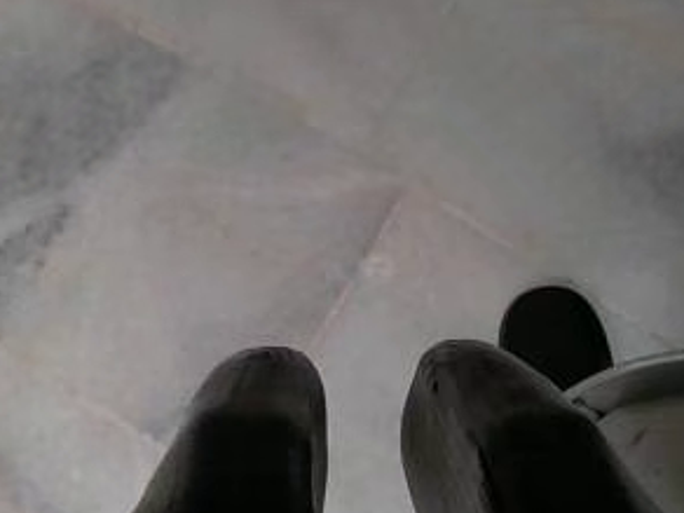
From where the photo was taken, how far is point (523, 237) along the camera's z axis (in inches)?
25.92

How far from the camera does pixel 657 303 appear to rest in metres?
0.646

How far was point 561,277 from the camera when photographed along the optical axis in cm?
65.4

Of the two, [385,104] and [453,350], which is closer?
[453,350]

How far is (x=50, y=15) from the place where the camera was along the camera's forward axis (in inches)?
28.29

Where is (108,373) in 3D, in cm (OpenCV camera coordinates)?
(-17.2, 8.7, 69.3)

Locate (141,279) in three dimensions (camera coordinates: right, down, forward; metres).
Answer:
(-0.147, 0.018, 0.694)

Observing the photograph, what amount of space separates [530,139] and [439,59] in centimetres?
8.4

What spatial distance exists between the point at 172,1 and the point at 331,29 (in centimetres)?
12.1

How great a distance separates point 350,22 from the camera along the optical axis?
68.4cm

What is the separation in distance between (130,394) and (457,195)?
27.6cm

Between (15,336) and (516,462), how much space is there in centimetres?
68.9

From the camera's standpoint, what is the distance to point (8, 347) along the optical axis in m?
0.707

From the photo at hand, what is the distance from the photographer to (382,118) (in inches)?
26.63

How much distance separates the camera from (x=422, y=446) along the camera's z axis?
0.092 m

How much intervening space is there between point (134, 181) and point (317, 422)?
0.635 meters

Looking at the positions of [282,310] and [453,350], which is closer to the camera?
[453,350]

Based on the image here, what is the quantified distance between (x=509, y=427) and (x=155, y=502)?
28 mm

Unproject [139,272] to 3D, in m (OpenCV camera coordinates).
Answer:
(-0.149, 0.013, 0.694)

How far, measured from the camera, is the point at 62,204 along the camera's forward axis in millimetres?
707
